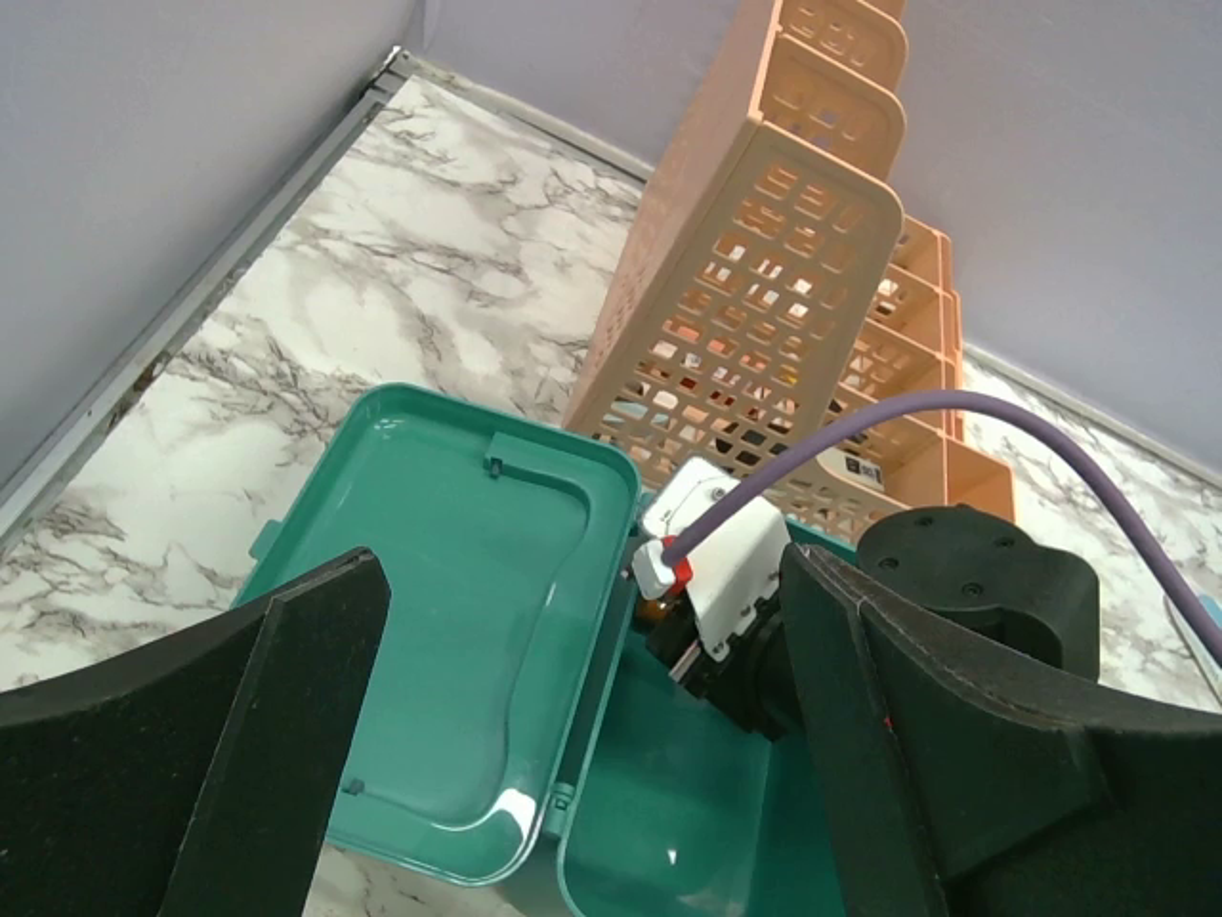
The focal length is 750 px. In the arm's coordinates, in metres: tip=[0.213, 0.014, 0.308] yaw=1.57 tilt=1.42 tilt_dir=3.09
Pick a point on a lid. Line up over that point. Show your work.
Lid: at (493, 516)
Where the gripper would land: (433, 750)
Offset right in the picture ≈ 0.018 m
Offset up in the picture ≈ 0.117 m
Picture right, in the arm's axes = (cos(yaw), sin(yaw)) = (cos(1.57), sin(1.57)) = (0.001, 1.000)
Picture up, in the arm's axes = (-sin(yaw), cos(yaw)) = (-1.000, 0.001)
Move = offset right · picture right + offset up · picture up = 0.018 · (0.001, 1.000) + 0.117 · (-1.000, 0.001) = (-0.117, 0.018) m
New position = tip + move = (0.213, 0.014) + (-0.117, 0.018) = (0.096, 0.032) m
Length of the move = √((-0.117)² + 0.018²) = 0.118 m
Lined up to begin with (within 0.02 m)? 0.118 ≥ 0.02, so no
